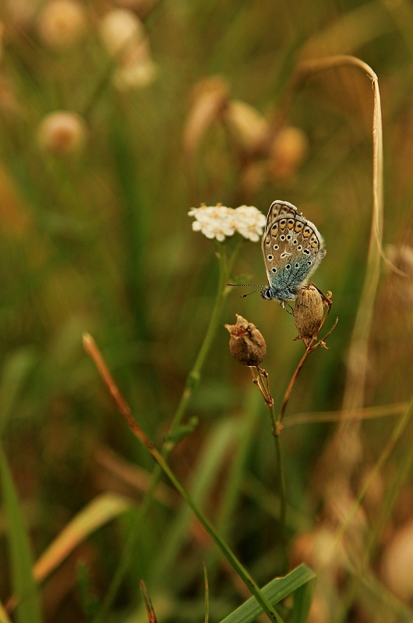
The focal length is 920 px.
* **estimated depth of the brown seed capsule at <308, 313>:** 14.0 centimeters.
